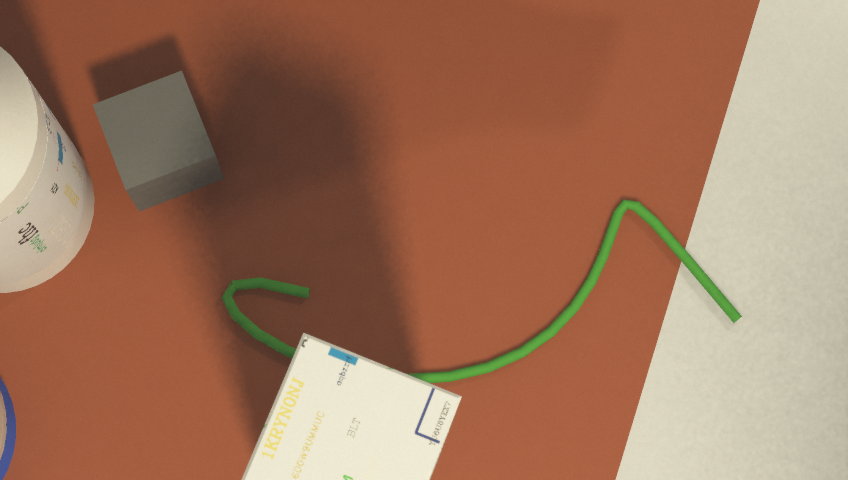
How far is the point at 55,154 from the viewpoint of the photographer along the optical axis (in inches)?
19.93

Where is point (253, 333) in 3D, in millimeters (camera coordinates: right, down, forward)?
(-57, 31, 563)

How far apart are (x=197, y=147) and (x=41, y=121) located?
0.071 metres

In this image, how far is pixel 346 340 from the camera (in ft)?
1.859

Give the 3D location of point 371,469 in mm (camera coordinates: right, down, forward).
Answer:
(-12, 51, 377)

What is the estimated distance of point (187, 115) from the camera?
55.0cm

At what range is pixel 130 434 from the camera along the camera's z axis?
55.8 cm

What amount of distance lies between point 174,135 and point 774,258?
207 millimetres

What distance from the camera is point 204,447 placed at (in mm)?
558

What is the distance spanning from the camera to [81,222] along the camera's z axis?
55.8 cm

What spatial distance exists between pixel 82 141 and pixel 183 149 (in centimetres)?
5.1

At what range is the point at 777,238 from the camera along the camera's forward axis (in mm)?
578

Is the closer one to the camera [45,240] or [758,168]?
[45,240]

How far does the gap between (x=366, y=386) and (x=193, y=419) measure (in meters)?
0.192

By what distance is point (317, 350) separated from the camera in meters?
0.382

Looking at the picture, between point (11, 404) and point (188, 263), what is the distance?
7.5cm

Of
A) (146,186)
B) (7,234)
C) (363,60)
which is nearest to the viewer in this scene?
(7,234)

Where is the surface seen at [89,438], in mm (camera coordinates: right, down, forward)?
(-111, 66, 558)

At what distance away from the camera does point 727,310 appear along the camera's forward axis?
56.8cm

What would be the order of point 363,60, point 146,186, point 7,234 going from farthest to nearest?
point 363,60
point 146,186
point 7,234

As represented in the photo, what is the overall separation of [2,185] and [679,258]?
22.9cm

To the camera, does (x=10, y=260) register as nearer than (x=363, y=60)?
Yes

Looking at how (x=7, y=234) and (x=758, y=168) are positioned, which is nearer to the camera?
(x=7, y=234)
